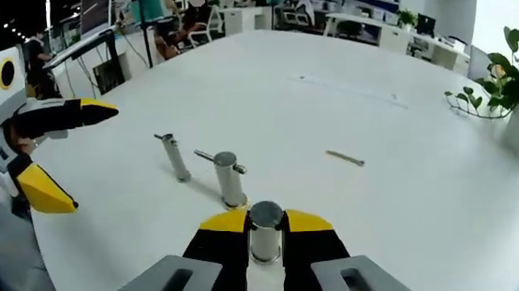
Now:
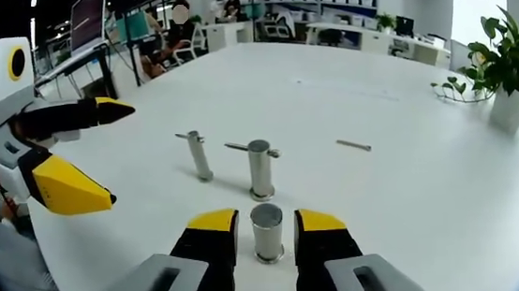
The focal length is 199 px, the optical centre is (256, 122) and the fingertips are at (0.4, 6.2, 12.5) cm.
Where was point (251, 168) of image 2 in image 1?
[219, 180]
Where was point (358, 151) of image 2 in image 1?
[350, 165]
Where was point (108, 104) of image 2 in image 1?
[91, 106]
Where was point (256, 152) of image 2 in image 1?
[220, 166]
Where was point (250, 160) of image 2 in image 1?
[217, 172]
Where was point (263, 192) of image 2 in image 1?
[235, 202]
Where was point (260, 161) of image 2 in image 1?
[229, 173]
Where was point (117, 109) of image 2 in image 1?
[101, 111]
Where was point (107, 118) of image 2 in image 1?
[91, 119]
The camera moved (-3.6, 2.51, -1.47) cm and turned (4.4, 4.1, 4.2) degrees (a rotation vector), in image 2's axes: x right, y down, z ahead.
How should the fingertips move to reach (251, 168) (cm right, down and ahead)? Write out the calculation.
Same point in image 1: (219, 180)
Lens distortion: small
Without the rotation = (219, 180) rotated by (-4.4, -4.1, -4.2) degrees = (208, 201)
Shift in x = 208 - 251 = -43 px
Pixels from centre = 208 - 256 = -48 px
Depth = (focal length * move right - pixels from centre * move ahead) / shift = (199 * (-3.6) - (-48) * (-1.47)) / (-43) = (-716.4 - 70.56) / (-43) = -786.96 / (-43) = 18.3 cm
Right of the camera ≈ -0.5 cm
Down from the camera ≈ 4.4 cm
From the fingertips = (right, down, depth) - fingertips = (-0.5, 4.4, 18.3) - (0.4, 6.2, 12.5) = (-0.9, -1.8, 5.8) cm
Between the fingers? no
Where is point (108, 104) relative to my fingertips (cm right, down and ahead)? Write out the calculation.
Same point in image 1: (91, 106)
Lens distortion: too large to triangulate
Depth by eye ≈ 15.9 cm
Right of the camera ≈ -15.0 cm
Down from the camera ≈ -1.8 cm
From the fingertips = (right, down, depth) - fingertips = (-15.0, -1.8, 15.9) - (0.4, 6.2, 12.5) = (-15.4, -8.0, 3.4) cm
Between the fingers? no
